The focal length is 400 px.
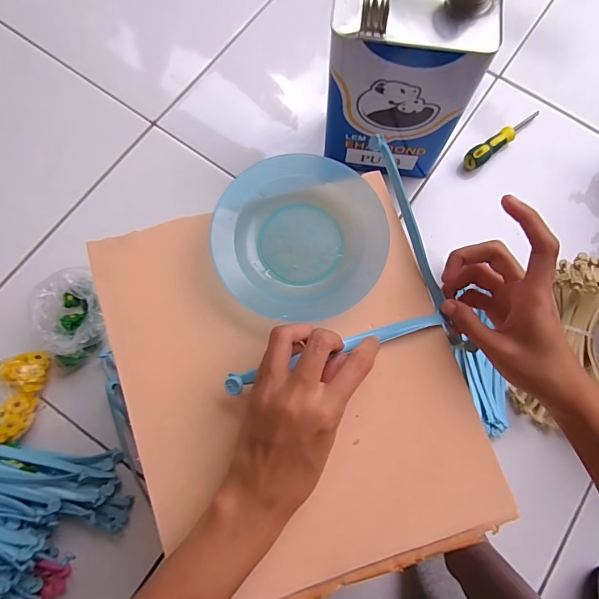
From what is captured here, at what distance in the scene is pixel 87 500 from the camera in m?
0.471

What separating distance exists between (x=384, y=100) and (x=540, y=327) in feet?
1.049

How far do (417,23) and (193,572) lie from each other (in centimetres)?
48.6

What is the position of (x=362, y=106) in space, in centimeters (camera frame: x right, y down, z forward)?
(7.6, -22.9, 45.9)

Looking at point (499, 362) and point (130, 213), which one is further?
point (130, 213)

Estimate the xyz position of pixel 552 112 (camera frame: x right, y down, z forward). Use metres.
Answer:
(0.401, -0.295, 0.597)

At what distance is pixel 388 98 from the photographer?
1.442 ft

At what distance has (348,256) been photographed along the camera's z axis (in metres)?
0.309

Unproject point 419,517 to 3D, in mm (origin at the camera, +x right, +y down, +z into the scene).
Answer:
(83, 149, 273)

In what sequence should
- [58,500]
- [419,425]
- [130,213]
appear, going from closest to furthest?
1. [419,425]
2. [58,500]
3. [130,213]

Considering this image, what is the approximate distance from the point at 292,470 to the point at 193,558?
75 mm

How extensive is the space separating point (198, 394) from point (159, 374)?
0.103 ft

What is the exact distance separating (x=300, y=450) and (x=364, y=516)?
0.268 ft

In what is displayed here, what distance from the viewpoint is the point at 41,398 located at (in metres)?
0.529

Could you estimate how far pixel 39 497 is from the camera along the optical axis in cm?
46.9

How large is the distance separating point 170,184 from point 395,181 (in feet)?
1.309

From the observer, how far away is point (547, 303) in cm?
25.0

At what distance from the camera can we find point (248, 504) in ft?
0.817

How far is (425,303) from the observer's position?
0.307 m

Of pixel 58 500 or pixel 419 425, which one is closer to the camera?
pixel 419 425

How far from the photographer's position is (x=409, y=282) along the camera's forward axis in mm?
309

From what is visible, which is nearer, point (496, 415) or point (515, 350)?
point (515, 350)

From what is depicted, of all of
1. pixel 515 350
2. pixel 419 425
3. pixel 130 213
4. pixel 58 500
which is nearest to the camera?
pixel 515 350
